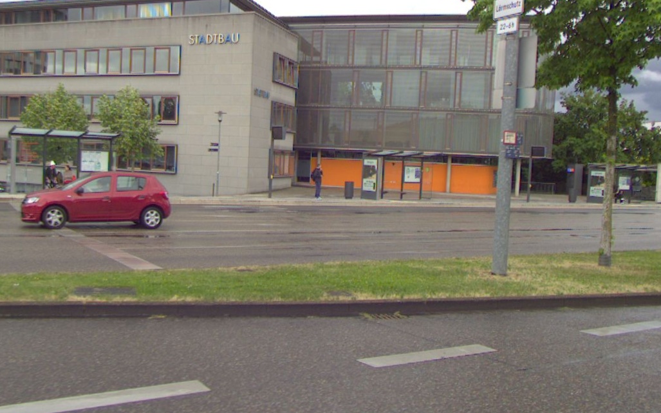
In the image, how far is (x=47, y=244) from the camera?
11.6 m

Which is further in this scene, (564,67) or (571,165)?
(571,165)

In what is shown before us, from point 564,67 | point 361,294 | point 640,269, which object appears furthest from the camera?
point 564,67

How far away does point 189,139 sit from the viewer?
41586mm

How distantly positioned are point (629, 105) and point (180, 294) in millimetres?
62685

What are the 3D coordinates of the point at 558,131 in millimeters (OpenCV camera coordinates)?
(22497, -7257, 66289)

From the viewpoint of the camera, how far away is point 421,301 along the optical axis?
8.00 meters

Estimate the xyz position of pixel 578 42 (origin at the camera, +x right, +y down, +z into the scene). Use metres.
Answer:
(4.49, -2.90, 12.13)

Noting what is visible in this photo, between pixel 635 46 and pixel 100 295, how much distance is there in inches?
369

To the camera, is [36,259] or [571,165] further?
[571,165]

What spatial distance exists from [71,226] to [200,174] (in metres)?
25.8

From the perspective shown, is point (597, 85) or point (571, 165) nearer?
point (597, 85)

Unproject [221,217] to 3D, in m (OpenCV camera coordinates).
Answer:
(-3.62, 0.36, 20.55)

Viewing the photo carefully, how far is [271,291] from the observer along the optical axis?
763 cm

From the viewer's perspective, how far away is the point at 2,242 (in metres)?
11.6

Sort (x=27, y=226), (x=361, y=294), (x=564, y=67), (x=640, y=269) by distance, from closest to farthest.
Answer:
(x=361, y=294) → (x=640, y=269) → (x=564, y=67) → (x=27, y=226)

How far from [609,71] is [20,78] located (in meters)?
44.6

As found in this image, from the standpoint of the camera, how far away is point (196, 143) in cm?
4141

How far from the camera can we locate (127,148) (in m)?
35.5

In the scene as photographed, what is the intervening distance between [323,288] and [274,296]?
0.92 meters

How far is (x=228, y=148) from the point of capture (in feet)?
134

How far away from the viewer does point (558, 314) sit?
25.7 feet

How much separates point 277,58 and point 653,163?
31.9m
